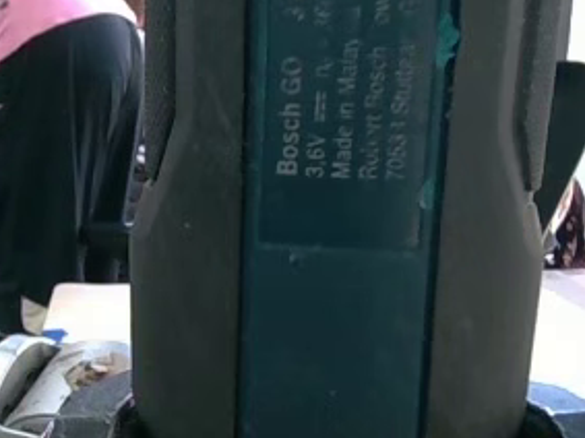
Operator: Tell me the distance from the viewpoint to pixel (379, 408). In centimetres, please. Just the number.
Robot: 7
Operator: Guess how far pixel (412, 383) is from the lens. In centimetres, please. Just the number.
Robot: 7
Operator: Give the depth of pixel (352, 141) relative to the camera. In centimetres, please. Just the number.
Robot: 6
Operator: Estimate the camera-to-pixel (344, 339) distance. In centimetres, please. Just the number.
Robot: 6
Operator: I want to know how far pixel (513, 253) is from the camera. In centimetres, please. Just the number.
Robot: 7
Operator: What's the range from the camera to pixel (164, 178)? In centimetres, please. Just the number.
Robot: 7
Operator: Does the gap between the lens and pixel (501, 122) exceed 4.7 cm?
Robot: Yes
